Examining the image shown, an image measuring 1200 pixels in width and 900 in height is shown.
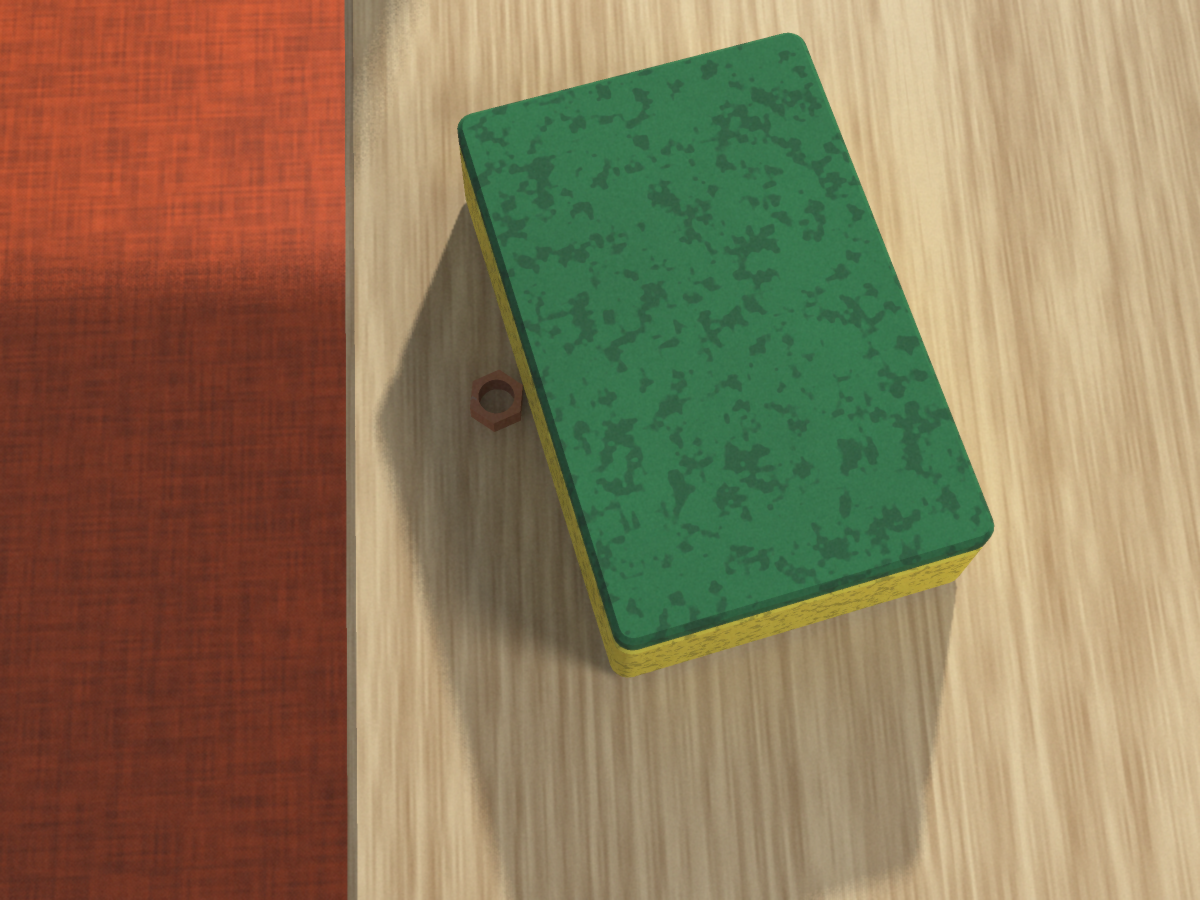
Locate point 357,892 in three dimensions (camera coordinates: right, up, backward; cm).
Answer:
(-4.3, -7.8, -30.8)

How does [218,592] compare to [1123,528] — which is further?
[218,592]

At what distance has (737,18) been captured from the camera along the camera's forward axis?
0.37 meters

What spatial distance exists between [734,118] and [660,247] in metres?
0.03

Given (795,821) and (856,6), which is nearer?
(795,821)

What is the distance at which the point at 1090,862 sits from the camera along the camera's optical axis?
312 millimetres

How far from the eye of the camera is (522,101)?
0.33 m

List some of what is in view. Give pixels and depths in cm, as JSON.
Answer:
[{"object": "nut", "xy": [493, 384], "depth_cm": 33.7}]

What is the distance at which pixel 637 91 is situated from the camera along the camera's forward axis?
32.8cm

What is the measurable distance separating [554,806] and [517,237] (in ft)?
0.34

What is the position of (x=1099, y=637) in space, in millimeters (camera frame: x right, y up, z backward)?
(93, -35, -325)

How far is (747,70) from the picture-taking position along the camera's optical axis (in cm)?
33.0

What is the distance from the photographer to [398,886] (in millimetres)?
308

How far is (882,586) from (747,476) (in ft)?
0.11

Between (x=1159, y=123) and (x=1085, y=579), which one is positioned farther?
(x=1159, y=123)

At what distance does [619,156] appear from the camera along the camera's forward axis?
324mm

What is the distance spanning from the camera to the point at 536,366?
0.31 metres
